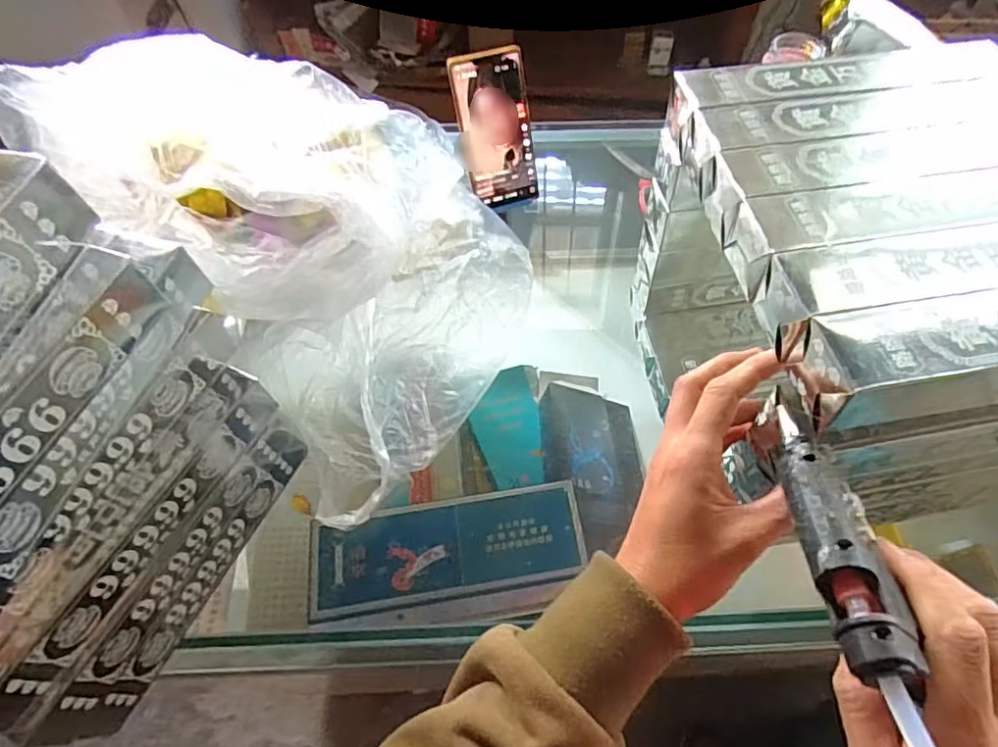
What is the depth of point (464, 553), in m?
0.584
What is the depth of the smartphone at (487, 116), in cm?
62.6
